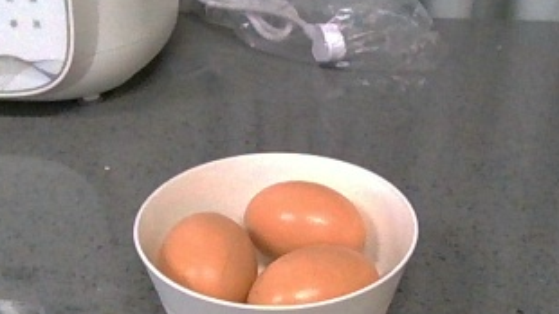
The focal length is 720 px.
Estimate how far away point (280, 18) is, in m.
0.642
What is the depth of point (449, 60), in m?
0.612
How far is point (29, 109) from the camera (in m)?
0.518
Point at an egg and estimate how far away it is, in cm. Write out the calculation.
Pixel: (321, 271)
Edge pixels: (255, 284), (371, 263)
Size in the image = sqrt((371 - 255)**2 + (284 - 263)**2) = 118 px
Actual size ~ 4.6 cm
Distance from the camera = focal length * actual size / size in the image = 720 * 4.6 / 118 = 28.1 cm
